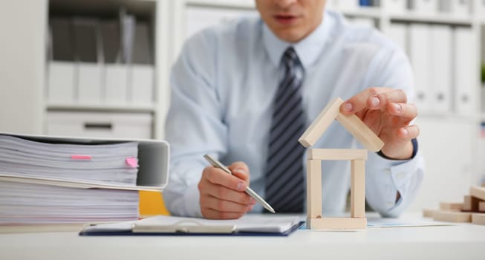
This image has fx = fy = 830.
### What depth does the camera see the wooden toy block at x=314, y=189 at? A rough figure will do. Use a full sentence.
The estimated depth of the wooden toy block at x=314, y=189 from the camera is 4 feet.

### How far apart, point to point, are the silver pen at x=247, y=189 and the file folder on shelf at x=421, y=65? A rough figure will do. Use a full sentence.
The estimated distance from the file folder on shelf at x=421, y=65 to the silver pen at x=247, y=189 is 5 feet.

### Quick one: depth of the surface at x=433, y=1? A rough figure will do. Use a full sentence.
The camera depth at the surface at x=433, y=1 is 9 feet.

